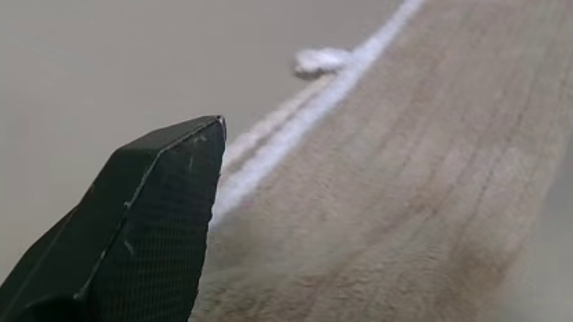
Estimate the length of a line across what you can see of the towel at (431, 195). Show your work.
Real span ≈ 11.3 cm
Opposite edges: (259, 122), (525, 236)
Span in pixels = √((525 - 259)² + (236 - 122)²) = 289 px
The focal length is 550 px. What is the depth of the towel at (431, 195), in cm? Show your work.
Depth = focal length · real span / span in pixels = 550 · 11.3 / 289 = 21.5 cm
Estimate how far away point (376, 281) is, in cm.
16.4
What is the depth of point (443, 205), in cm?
19.2
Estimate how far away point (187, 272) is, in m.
0.081
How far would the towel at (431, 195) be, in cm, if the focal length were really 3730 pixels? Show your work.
Depth = focal length · real span / span in pixels = 3730 · 11.3 / 289 = 145.8 cm
